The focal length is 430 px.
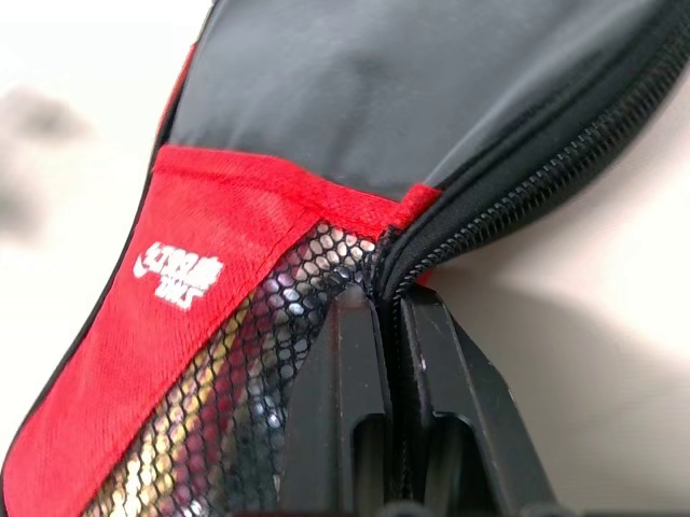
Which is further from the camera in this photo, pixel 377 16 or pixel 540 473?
pixel 377 16

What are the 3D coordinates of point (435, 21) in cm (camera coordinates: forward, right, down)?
(10.7, 2.4, -6.0)

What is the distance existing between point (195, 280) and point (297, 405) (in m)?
0.07

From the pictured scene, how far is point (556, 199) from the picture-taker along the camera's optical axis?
79 mm

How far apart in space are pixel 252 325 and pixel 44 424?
0.329 feet

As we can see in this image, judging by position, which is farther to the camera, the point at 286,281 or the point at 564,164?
the point at 286,281

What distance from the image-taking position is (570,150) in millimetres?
76

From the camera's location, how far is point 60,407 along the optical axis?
14.1 cm

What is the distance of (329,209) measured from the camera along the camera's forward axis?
10.5 cm

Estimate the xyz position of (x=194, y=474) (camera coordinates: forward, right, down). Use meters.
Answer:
(0.100, -0.035, 0.051)

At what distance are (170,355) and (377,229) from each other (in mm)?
62

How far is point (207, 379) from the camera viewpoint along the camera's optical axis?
4.14 inches

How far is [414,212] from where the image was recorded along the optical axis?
0.277 feet

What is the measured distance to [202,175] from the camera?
0.448ft

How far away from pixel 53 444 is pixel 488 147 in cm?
15.4

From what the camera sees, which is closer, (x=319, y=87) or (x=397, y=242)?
(x=397, y=242)

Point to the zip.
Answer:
(516,198)

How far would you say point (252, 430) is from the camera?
99mm
